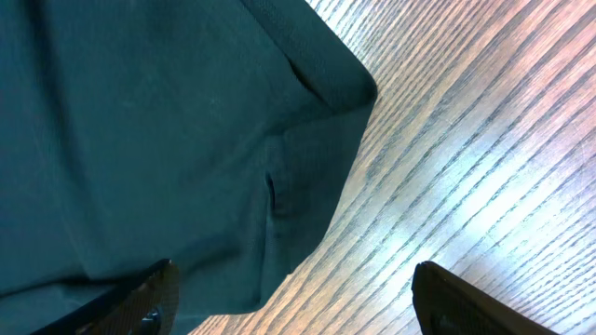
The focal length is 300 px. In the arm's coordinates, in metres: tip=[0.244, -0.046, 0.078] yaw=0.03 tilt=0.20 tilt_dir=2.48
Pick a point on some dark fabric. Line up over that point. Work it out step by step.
Dark fabric: at (187, 105)
Where the gripper would land: (319, 182)
Gap right in the image ≈ -0.080 m
Gap up in the image ≈ 0.042 m
Image right, in the arm's axes = (cos(yaw), sin(yaw)) = (cos(0.03), sin(0.03)) = (1.000, 0.030)
Image up, in the arm's axes = (-sin(yaw), cos(yaw)) = (-0.030, 1.000)
Move = gap right * image right + gap up * image up = -0.080 * (1.000, 0.030) + 0.042 * (-0.030, 1.000) = (-0.081, 0.040) m
Target = tip + move = (0.244, -0.046) + (-0.081, 0.040) = (0.163, -0.006) m
Length of the move = sqrt((-0.081)^2 + 0.040^2) = 0.090 m
Lined up before the move (within 0.02 m)? 0.090 >= 0.02, so no
